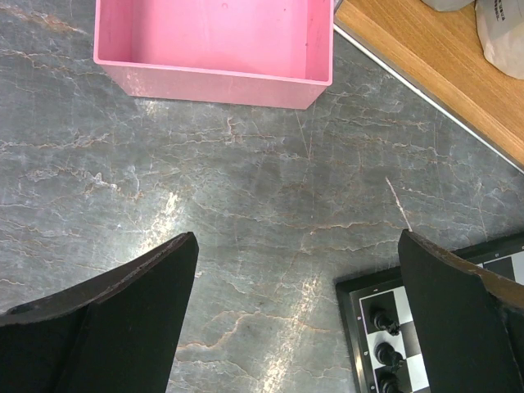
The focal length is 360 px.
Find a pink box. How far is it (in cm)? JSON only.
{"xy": [211, 41], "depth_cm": 29.6}
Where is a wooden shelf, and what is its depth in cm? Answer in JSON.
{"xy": [474, 91], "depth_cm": 33.8}
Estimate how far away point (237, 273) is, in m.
0.299
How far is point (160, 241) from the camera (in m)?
0.286
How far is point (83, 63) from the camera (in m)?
0.275
